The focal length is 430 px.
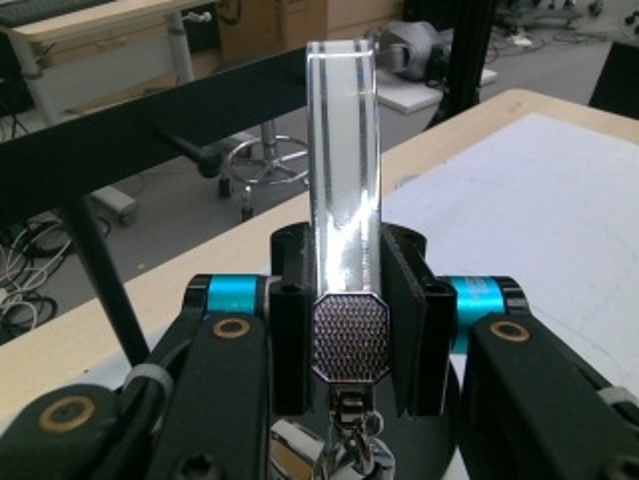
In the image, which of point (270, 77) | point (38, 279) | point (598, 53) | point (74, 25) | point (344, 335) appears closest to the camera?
point (344, 335)

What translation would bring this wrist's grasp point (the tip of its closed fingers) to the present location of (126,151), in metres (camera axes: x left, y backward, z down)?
(0.072, -0.033, -0.037)

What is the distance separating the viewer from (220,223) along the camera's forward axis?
147.0 centimetres

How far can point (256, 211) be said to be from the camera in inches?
58.22

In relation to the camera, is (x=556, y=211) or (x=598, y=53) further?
(x=598, y=53)

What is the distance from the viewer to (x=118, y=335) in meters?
0.201

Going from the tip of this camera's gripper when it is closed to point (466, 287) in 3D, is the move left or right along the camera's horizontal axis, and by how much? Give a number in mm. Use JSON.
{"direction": "right", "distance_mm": 19}

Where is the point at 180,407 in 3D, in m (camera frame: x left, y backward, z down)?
(0.017, -0.052, 0.021)

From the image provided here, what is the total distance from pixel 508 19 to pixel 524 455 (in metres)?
3.845

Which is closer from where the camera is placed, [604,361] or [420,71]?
[604,361]

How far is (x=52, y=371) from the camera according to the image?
0.999 ft

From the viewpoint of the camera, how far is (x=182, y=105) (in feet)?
0.501

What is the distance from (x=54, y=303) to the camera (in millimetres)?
1194

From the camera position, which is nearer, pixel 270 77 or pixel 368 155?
pixel 368 155

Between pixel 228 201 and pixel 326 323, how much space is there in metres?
1.531

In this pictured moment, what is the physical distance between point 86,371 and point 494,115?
60.0 cm

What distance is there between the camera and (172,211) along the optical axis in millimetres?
1525

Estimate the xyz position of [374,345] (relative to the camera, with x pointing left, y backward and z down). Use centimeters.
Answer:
(-1.1, -8.5, 2.0)

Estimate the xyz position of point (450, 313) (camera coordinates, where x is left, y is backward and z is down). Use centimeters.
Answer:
(-2.1, -7.1, 1.2)

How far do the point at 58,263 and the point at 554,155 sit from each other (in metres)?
1.371

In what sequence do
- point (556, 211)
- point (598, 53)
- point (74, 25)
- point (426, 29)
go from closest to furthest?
point (556, 211), point (74, 25), point (426, 29), point (598, 53)

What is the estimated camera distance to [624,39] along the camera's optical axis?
1900 mm

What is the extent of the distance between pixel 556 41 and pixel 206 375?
144.39 inches

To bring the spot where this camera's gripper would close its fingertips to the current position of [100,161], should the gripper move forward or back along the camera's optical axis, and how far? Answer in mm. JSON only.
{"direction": "forward", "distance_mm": 28}

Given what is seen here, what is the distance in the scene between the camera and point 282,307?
0.074m

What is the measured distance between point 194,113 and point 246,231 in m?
0.276

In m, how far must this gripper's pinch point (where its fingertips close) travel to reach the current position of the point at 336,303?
0.028
